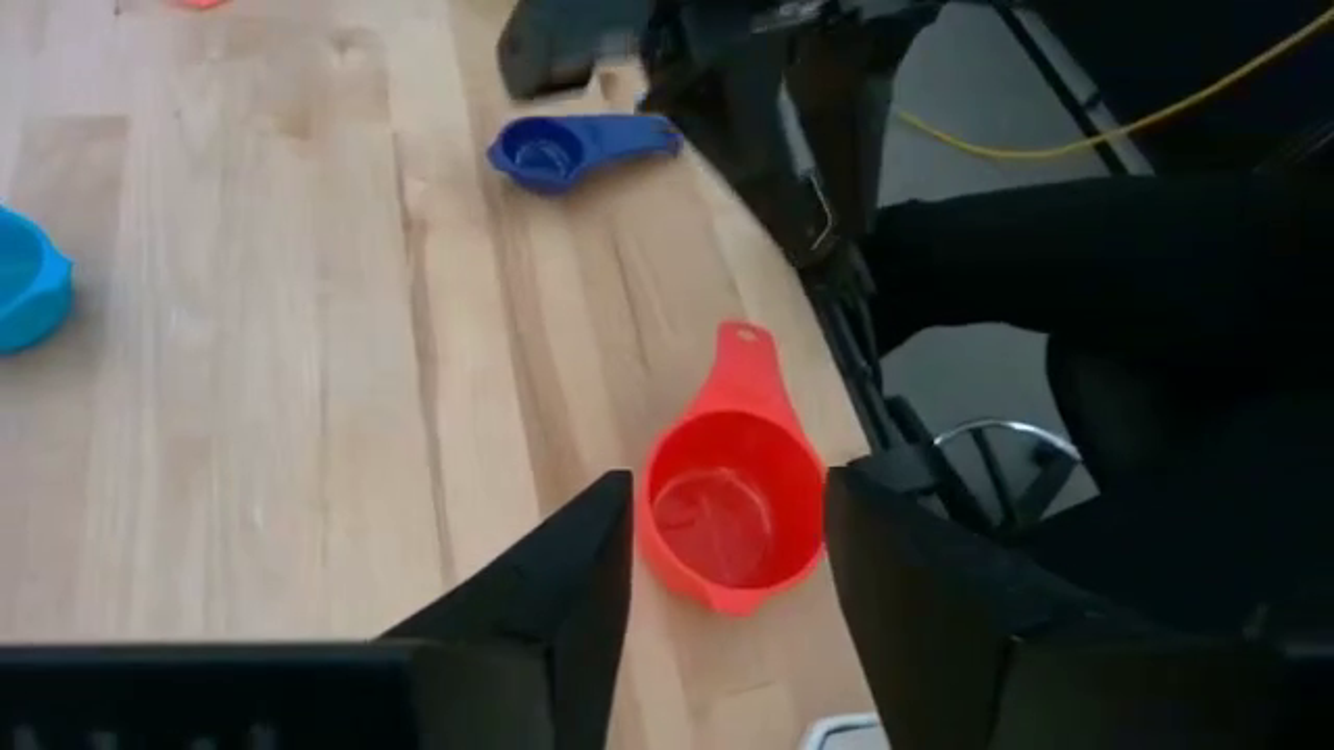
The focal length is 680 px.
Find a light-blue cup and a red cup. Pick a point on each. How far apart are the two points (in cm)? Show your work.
Light-blue cup: pixel (34, 267), depth ≈ 31.2 cm
Red cup: pixel (730, 496), depth ≈ 33.8 cm
Difference in the image plane ≈ 34.5 cm
Depth difference = 33.8 − 31.2 = 2.6 cm
Straight-line distance = √(difference in the image plane² + depth difference²) = √(34.5² + 2.6²) = 34.6 cm
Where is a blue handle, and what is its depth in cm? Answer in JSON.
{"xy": [549, 148], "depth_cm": 41.6}
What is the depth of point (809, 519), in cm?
30.8
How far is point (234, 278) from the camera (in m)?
0.345
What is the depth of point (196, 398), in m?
0.313
